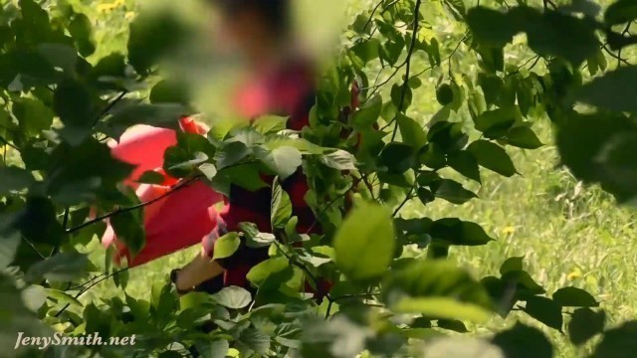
The camera's distance to the point at (x=281, y=263) comes out to 2.18 m.
The z-distance from the camera to the thin twig located at (x=132, y=207) is 2.14 m.
The pink fabric located at (x=171, y=208) lies at a distance from the thin twig located at (x=132, y=207) of about 1.37 m.
Looking through the camera, the pink fabric is about 3.51 m away.
The green leaf located at (x=434, y=284) is at a depth of 1.32 m.
Along the camera's viewing axis, the point at (x=589, y=24) is 1.49 m out.
The estimated distance from the green leaf located at (x=434, y=284) to the point at (x=277, y=286) is 0.86 m.
